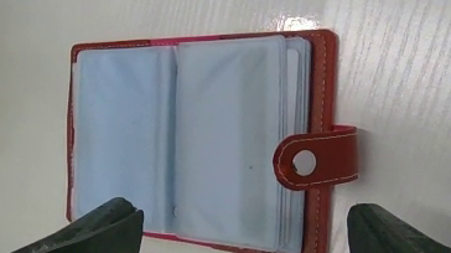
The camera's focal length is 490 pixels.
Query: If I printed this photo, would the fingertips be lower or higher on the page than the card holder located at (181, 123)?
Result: Lower
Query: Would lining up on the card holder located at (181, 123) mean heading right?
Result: No
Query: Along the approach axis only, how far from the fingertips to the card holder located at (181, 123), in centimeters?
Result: Approx. 8.2 centimeters
